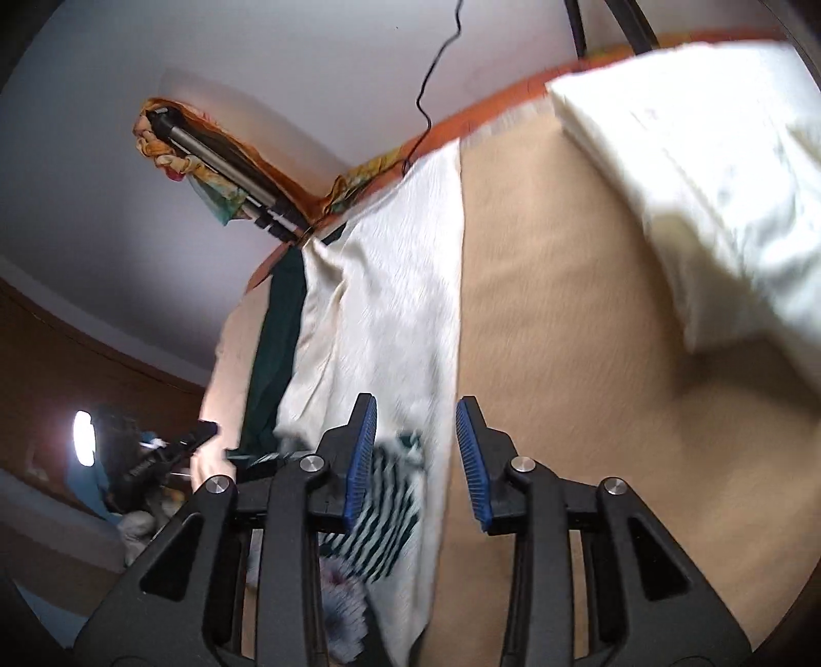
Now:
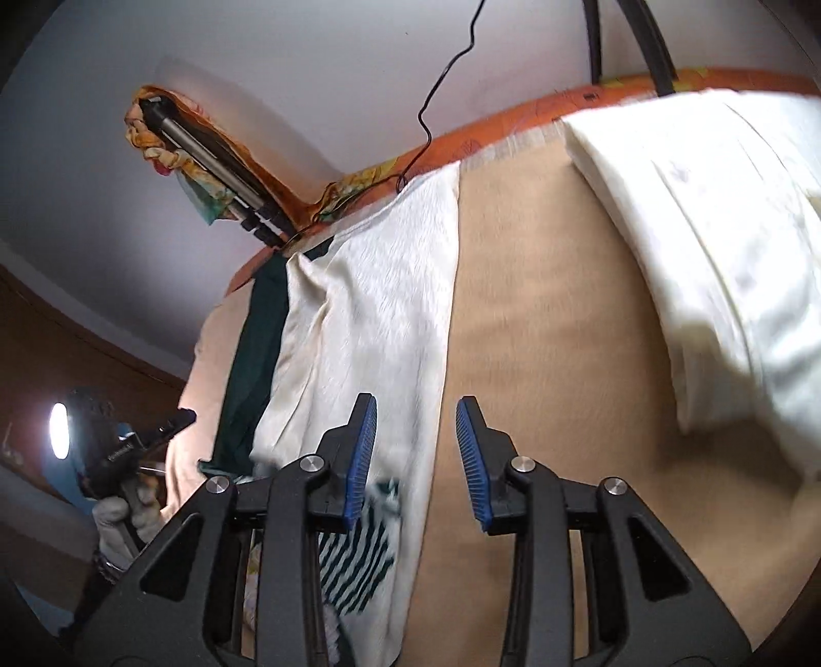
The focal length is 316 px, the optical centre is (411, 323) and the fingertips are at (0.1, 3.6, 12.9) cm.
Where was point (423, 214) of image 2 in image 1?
[428, 190]
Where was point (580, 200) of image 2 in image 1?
[572, 159]
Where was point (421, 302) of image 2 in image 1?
[432, 267]
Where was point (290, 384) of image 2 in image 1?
[312, 359]
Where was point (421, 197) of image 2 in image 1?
[425, 175]
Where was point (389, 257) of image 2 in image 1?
[399, 232]
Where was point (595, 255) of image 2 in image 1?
[590, 205]
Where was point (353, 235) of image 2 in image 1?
[364, 218]
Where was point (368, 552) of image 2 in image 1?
[393, 513]
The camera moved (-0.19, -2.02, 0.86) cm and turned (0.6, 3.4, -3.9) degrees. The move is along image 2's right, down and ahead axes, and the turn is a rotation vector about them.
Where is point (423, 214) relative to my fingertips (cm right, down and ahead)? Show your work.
Match in image 1: (428, 190)
Lens distortion: too large to triangulate
Depth ≈ 22.7 cm
Right of the camera ≈ 0.9 cm
Down from the camera ≈ -8.2 cm
Offset = (right, down, depth) - fingertips = (0.9, -8.2, 22.7) - (0.1, 3.6, 12.9) = (0.8, -11.8, 9.8) cm
Would the fingertips close on that exact spot? no
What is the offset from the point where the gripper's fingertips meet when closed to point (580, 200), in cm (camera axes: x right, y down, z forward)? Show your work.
Match in image 1: (572, 159)
Lens distortion: too large to triangulate
Depth ≈ 15.1 cm
Right of the camera ≈ 9.6 cm
Down from the camera ≈ -7.0 cm
Offset = (right, down, depth) - fingertips = (9.6, -7.0, 15.1) - (0.1, 3.6, 12.9) = (9.5, -10.6, 2.2) cm
Would the fingertips close on that exact spot? no
